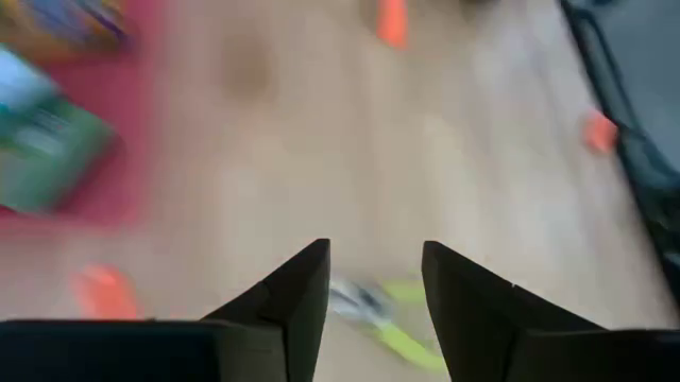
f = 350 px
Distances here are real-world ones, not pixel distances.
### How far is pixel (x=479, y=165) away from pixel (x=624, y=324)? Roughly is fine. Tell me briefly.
I get 0.22m.

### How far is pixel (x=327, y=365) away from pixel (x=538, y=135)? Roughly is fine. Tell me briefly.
I get 0.34m.

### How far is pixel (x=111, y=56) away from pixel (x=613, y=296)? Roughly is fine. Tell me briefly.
I get 0.52m.

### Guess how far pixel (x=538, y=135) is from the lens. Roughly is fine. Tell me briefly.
0.40m, roughly.

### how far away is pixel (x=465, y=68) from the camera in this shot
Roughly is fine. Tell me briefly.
Depth: 0.39m.

